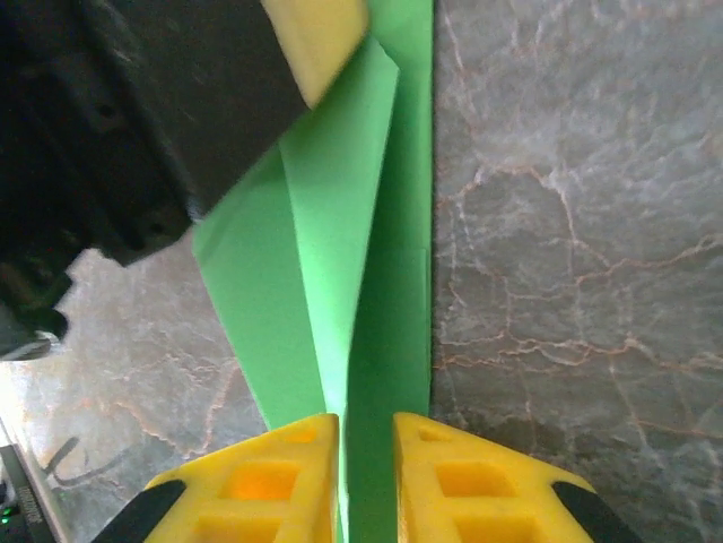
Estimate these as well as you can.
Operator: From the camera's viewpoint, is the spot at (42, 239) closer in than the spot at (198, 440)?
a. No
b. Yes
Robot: b
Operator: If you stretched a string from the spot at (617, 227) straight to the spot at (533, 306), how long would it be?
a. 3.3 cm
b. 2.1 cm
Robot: b
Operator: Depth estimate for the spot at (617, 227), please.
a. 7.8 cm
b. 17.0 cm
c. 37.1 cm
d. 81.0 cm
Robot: a
